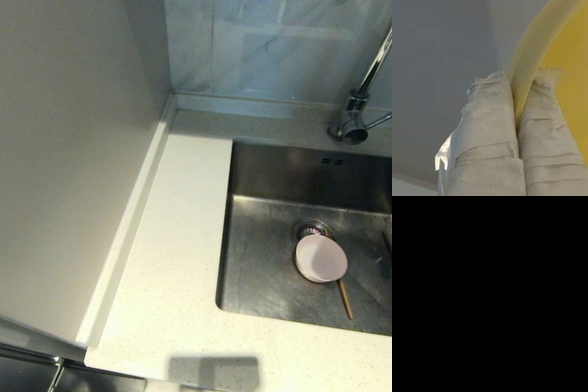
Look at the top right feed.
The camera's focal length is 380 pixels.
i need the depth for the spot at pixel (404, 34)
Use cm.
~59.0cm
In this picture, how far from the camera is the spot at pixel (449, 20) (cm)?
~57.0cm
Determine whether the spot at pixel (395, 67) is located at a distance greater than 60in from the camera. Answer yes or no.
no
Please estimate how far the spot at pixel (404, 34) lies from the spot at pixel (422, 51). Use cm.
~3.8cm
